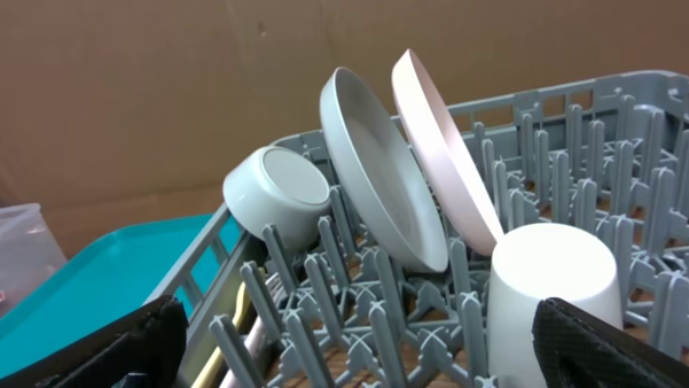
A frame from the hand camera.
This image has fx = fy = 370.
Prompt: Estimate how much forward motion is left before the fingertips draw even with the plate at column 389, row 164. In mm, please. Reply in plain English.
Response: The remaining forward travel before the fingers are even with the plate at column 389, row 164 is 269 millimeters.

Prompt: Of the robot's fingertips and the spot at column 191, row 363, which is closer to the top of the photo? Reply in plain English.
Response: The robot's fingertips are nearer the top of the photo than the spot at column 191, row 363.

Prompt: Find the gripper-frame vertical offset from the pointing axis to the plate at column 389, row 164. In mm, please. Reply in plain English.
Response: The TCP, moving up or down in the gripper frame to center on the plate at column 389, row 164, needs to go 68 millimeters down.

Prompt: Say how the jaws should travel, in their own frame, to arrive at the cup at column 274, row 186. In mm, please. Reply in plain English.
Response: The hand-frame displacement from the fingertips to the cup at column 274, row 186 is 81 millimeters left, 80 millimeters down and 245 millimeters forward.

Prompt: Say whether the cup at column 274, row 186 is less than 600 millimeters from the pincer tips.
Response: yes

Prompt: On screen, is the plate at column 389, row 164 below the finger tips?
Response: No.

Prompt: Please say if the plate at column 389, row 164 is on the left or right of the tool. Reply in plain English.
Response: To center on the plate at column 389, row 164, the arm must translate right.

